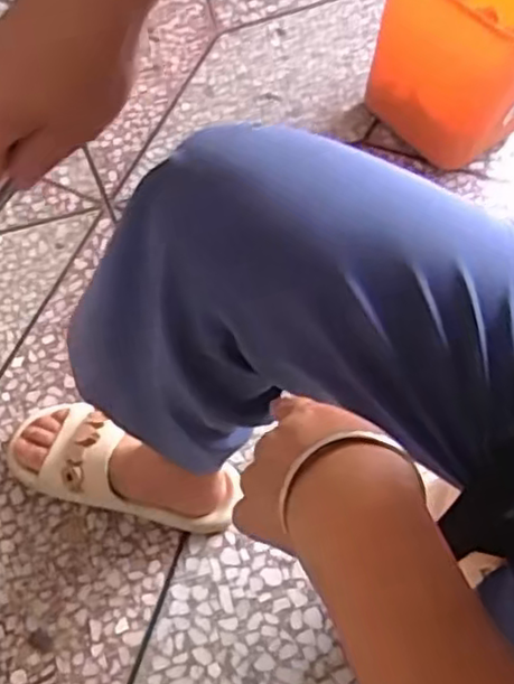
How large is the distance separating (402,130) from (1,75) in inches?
33.74

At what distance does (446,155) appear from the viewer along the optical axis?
1.087 m

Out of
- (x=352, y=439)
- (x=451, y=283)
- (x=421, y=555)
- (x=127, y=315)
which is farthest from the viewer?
(x=127, y=315)

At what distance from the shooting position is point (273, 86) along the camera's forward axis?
1.146 m

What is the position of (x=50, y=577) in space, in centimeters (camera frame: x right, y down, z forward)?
(-20.9, 23.9, 73.3)

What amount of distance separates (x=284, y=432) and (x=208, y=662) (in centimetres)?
43.5

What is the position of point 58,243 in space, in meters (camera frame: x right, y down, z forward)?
(-0.251, -0.123, 0.939)

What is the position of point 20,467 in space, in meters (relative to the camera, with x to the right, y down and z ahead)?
(-0.248, 0.132, 0.763)

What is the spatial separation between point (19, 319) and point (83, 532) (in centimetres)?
27.8

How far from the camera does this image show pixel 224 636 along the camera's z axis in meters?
0.730

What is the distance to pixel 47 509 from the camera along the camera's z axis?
30.31 inches

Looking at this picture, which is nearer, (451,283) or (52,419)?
(451,283)

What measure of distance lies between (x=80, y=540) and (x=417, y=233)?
1.591 ft

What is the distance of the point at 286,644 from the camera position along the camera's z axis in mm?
736

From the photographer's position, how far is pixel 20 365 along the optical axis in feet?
2.793

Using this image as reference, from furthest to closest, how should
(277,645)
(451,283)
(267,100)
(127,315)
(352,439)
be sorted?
(267,100) → (277,645) → (127,315) → (451,283) → (352,439)

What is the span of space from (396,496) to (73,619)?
1.694 feet

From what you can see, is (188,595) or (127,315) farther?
(188,595)

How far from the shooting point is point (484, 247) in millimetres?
488

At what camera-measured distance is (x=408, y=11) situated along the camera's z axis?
3.056 feet

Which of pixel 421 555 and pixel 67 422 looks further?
pixel 67 422

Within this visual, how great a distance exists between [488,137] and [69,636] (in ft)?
2.739

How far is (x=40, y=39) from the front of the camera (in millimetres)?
325
